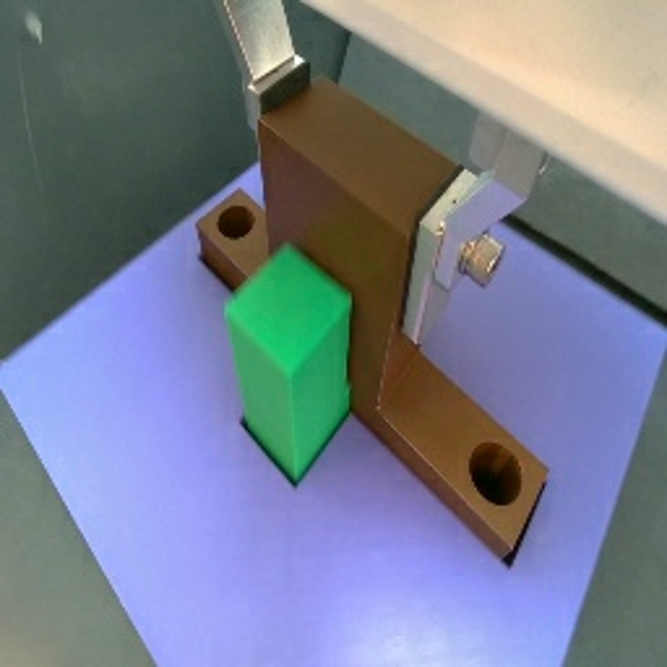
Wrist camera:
Operator: Looking at this photo, what's the depth of the block near column 287, row 324? (in cm) Spell it out.
Robot: Thirteen centimetres
Operator: Could you tell me the width of the block near column 287, row 324? (in cm) Spell it out.
Robot: Four centimetres
